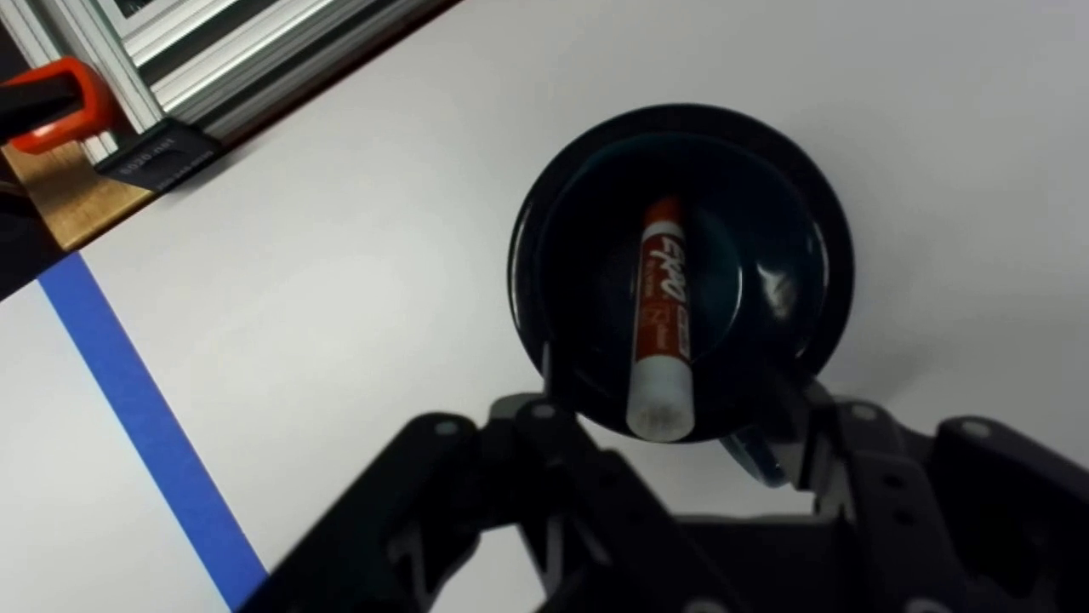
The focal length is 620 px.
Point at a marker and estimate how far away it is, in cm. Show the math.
Location: (662, 312)
Edge pixels: (635, 319), (689, 319)
Apparent size = 689 - 635 = 54 px
Actual size: about 1.7 cm
Depth = focal length * actual size / apparent size = 620 * 1.7 / 54 = 19.5 cm
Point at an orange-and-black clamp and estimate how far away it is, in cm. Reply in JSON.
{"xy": [68, 106], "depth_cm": 24.9}
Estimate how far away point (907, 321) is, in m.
0.278
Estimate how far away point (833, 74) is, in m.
0.280
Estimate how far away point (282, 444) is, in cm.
29.1
